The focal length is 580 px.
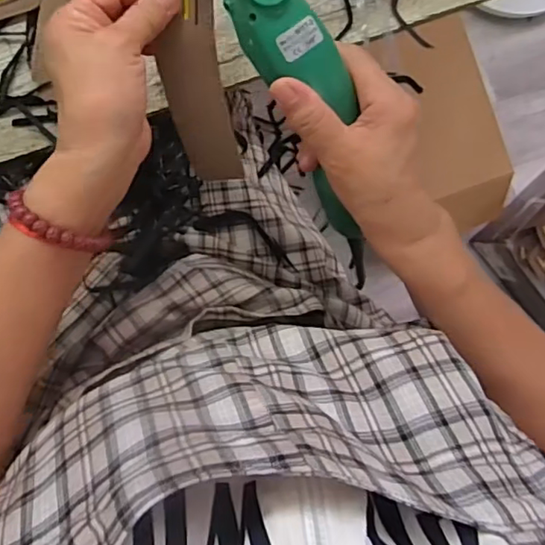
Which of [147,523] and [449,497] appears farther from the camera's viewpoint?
[449,497]

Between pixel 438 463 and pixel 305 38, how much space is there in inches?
8.38

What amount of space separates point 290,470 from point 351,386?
0.094 meters

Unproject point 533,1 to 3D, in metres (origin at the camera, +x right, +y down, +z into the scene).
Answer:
(0.494, -0.522, 1.057)

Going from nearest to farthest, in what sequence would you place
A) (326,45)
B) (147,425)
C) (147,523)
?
1. (147,523)
2. (147,425)
3. (326,45)

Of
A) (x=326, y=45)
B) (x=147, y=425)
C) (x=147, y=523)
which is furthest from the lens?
(x=326, y=45)

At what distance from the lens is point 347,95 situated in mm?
325

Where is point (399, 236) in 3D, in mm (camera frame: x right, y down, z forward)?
(72, -24, 338)

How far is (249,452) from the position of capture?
222 mm

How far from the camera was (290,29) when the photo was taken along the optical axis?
0.958 feet

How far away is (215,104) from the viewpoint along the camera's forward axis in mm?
347

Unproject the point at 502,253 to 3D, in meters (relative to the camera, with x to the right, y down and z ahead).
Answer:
(0.386, -0.044, 1.005)

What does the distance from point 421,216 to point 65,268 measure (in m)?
0.206

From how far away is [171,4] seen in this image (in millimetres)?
309

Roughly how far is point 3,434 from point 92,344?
82 millimetres

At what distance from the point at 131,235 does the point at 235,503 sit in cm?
28.3

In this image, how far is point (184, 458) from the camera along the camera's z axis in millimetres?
219

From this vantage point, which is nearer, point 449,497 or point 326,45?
point 449,497

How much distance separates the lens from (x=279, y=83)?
0.294 m

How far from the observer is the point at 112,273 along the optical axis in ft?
1.500

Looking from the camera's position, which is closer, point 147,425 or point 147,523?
point 147,523

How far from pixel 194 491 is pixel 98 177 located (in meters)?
0.159

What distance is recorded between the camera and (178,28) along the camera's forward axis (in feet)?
1.048
